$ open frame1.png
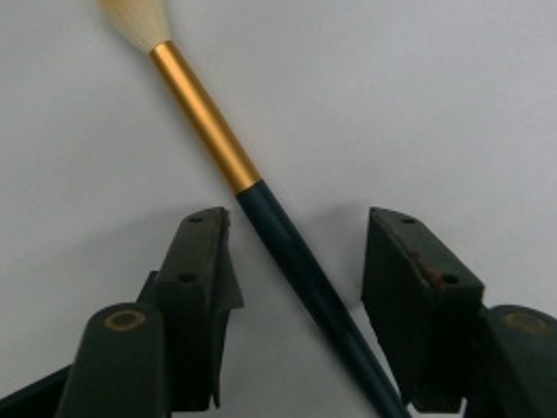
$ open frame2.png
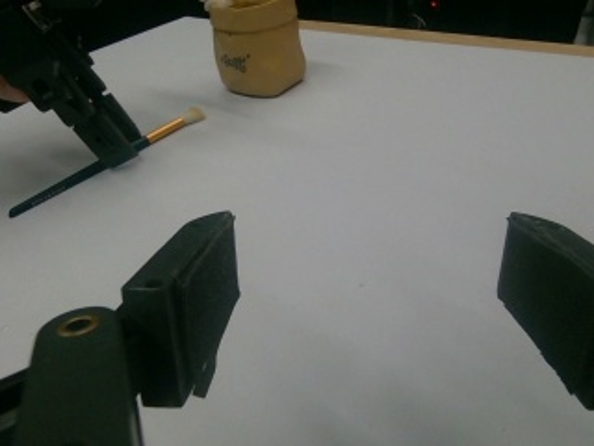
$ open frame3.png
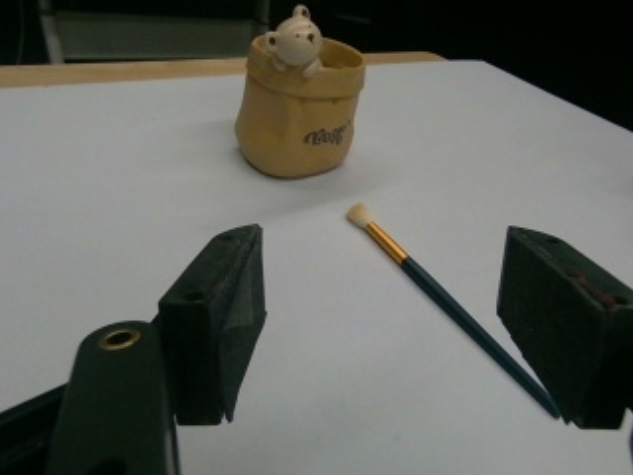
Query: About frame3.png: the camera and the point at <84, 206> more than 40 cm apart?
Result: No.
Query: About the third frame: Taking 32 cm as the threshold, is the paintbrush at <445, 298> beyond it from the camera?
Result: No.
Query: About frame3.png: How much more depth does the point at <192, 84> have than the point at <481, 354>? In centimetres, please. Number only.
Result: 20.2
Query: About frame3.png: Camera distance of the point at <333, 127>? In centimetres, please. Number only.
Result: 28.9
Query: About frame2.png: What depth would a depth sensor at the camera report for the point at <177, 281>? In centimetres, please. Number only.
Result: 7.3
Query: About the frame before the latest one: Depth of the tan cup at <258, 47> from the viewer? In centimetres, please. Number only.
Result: 34.5
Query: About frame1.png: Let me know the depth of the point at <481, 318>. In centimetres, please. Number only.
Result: 6.9
